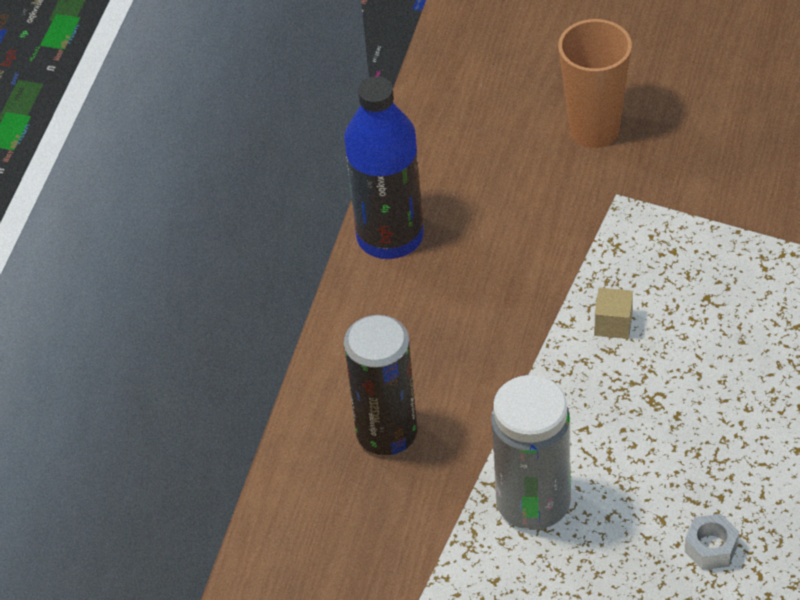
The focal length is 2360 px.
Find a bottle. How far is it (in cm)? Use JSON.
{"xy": [383, 174], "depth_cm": 205.7}
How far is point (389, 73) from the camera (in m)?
3.306
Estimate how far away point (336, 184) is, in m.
2.976
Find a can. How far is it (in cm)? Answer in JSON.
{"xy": [381, 385], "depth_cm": 192.7}
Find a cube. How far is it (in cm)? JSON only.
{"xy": [613, 313], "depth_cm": 204.9}
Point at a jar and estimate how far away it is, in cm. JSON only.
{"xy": [531, 452], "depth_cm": 185.7}
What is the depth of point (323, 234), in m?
2.956
